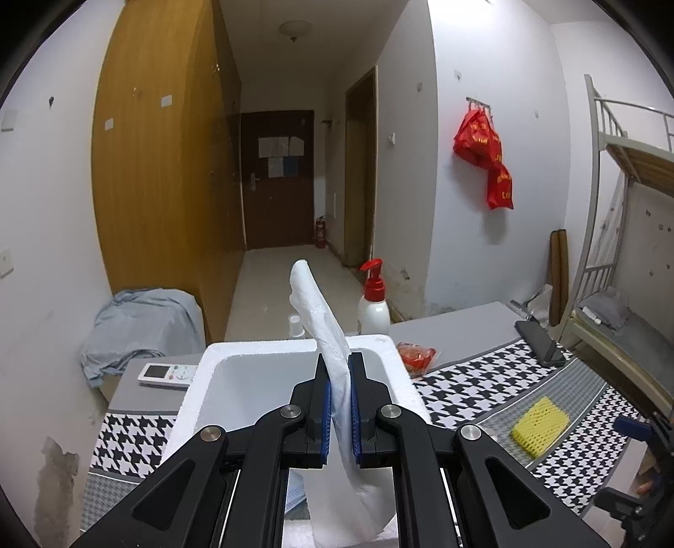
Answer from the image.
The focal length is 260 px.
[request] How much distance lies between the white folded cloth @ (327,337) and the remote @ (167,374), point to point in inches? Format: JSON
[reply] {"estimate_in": 16.0}
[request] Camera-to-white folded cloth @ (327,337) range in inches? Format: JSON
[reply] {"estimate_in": 4.3}
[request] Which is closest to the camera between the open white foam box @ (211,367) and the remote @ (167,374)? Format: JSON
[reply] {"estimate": "open white foam box"}
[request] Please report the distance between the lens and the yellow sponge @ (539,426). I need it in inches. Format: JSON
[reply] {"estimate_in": 10.0}
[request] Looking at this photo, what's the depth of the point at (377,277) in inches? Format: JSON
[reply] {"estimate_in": 12.9}
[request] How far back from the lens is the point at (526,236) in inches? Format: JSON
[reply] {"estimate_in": 60.6}
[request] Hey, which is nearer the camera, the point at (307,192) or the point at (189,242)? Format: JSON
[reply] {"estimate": "point at (189,242)"}
